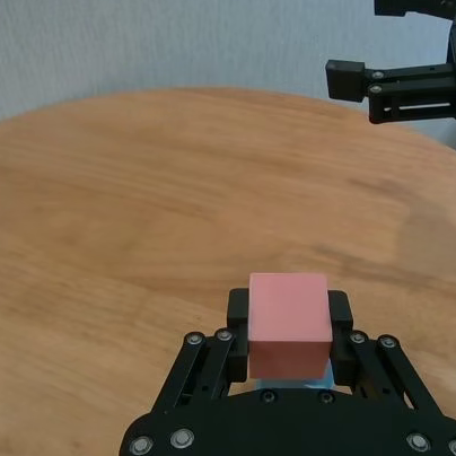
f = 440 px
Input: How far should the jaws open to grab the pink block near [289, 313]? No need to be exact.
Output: 3 centimeters
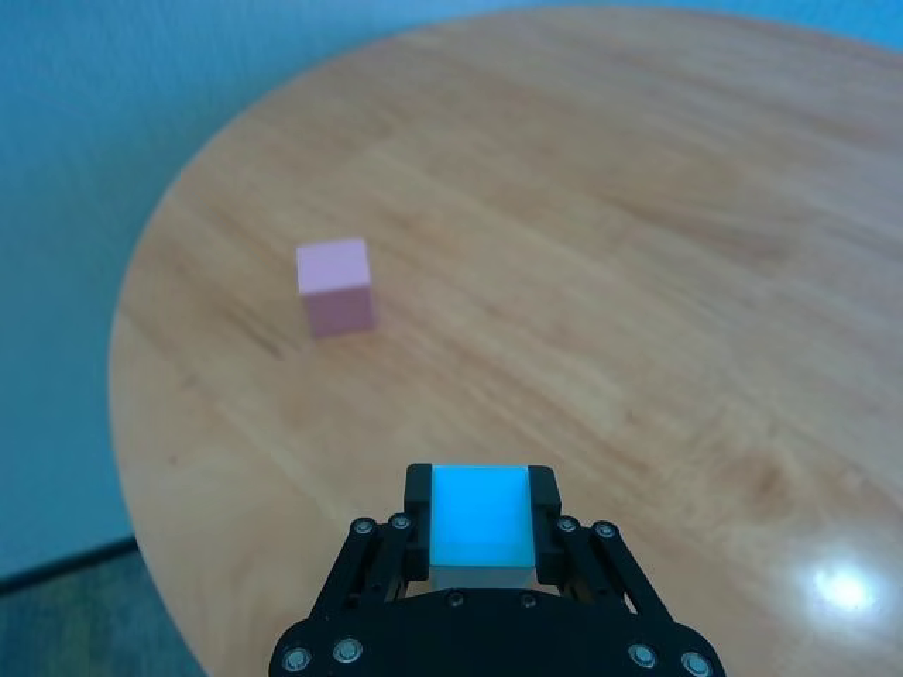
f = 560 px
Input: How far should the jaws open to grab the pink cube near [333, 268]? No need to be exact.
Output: 3 centimeters
